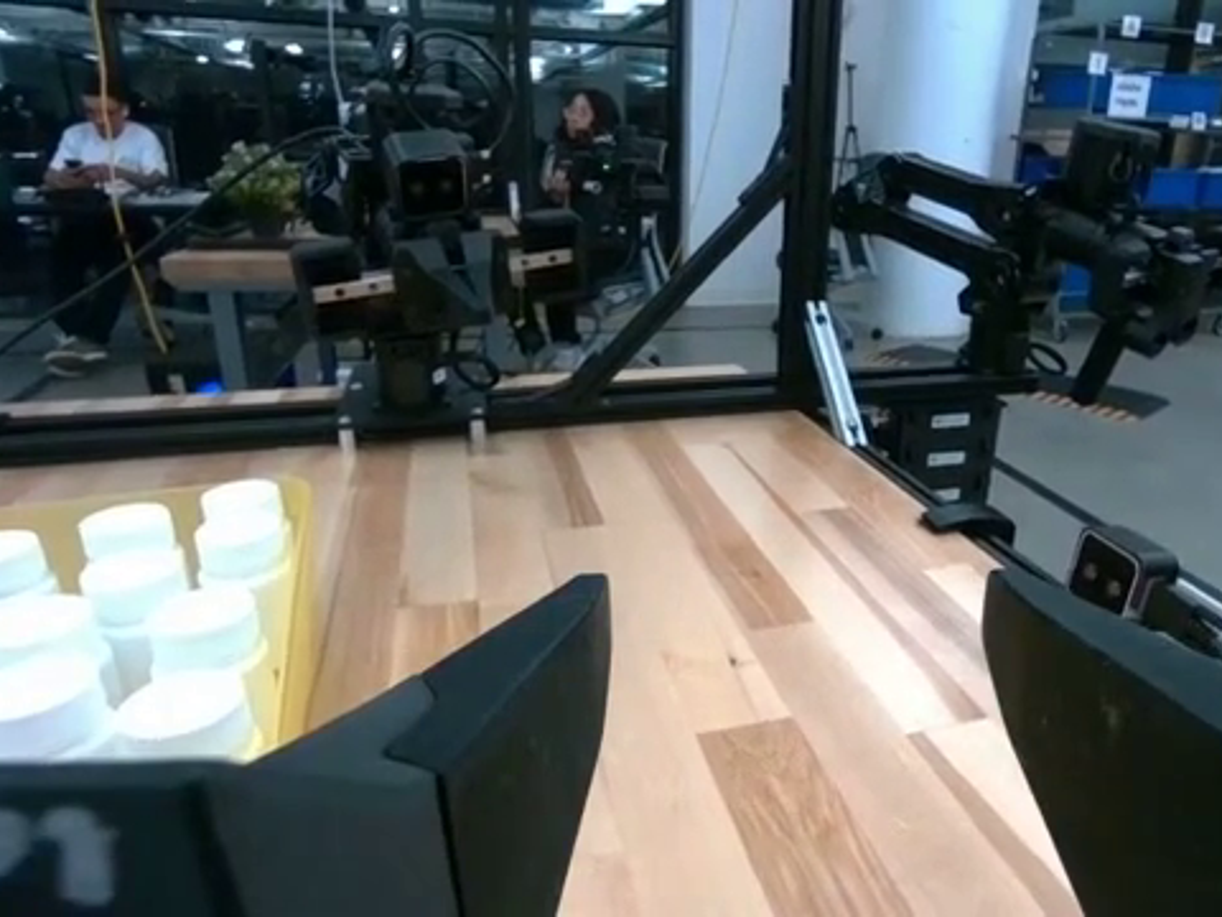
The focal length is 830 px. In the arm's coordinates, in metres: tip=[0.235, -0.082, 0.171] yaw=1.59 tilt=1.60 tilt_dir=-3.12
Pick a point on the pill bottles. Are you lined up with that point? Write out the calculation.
Pill bottles: pixel (103, 625)
Going straight down, the gripper lands: below the picture
Gap right in the picture ≈ -0.257 m
Gap up in the picture ≈ 0.191 m
Picture right, in the arm's axes = (cos(yaw), sin(yaw)) = (cos(1.59), sin(1.59)) = (-0.019, 1.000)
Picture up, in the arm's axes = (-sin(yaw), cos(yaw)) = (-1.000, -0.019)
Move = gap right × picture right + gap up × picture up = -0.257 × (-0.019, 1.000) + 0.191 × (-1.000, -0.019) = (-0.186, -0.261) m
Target = tip + move = (0.235, -0.082) + (-0.186, -0.261) = (0.049, -0.343) m
Distance to move = √((-0.186)² + (-0.261)²) = 0.320 m
Lined up (within 0.02 m)? 0.320 ≥ 0.02, so no
